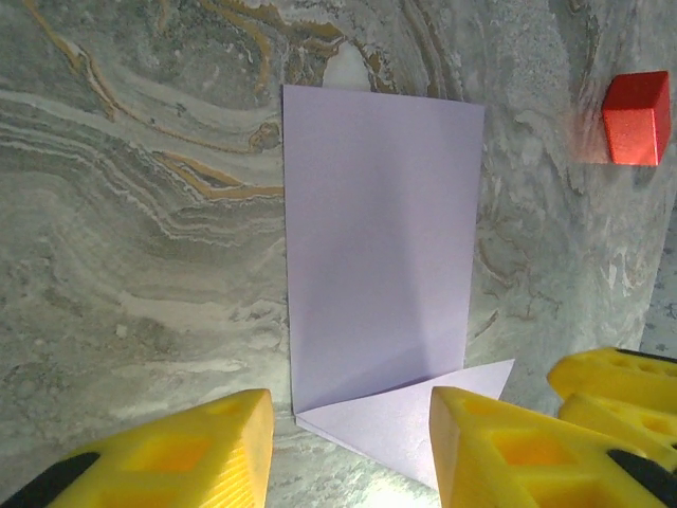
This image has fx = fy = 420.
Q1. what in-plane offset gets the end effector aligned with the red block near (636, 108) in the wrist cam view
Use centimeters.
A1. right: 18.1 centimeters, then up: 4.3 centimeters

Q2. Does the hand's line of travel pass the paper near (382, 168) at a distance of 1.7 centimeters or less? Answer yes or no.
A2. no

Q3. What forward advance puts the fingertips level with the red block near (636, 108)? Use centimeters.
A3. 20.7 centimeters

